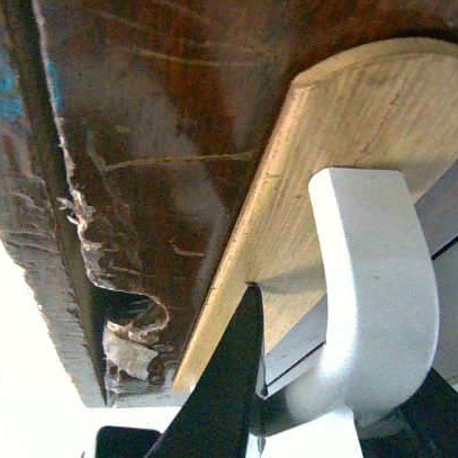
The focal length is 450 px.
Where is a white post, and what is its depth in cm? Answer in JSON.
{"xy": [375, 278], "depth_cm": 5.9}
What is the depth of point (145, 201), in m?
0.07
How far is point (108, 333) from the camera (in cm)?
14.6
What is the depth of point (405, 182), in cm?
6.9
